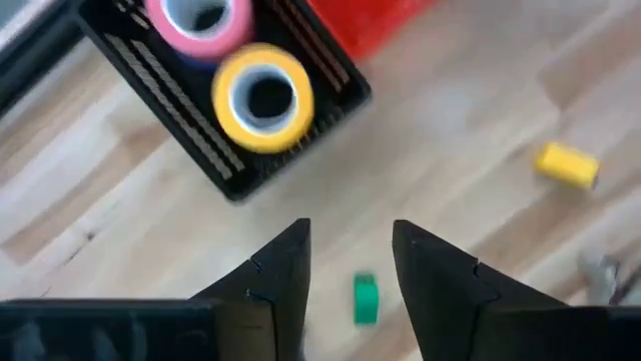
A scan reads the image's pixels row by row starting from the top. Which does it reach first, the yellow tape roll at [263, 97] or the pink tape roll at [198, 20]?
The pink tape roll
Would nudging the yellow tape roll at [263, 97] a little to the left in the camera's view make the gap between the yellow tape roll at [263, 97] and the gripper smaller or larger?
Larger
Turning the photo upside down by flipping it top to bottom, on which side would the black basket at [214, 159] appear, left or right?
Left
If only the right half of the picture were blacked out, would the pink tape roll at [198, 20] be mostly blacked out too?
No
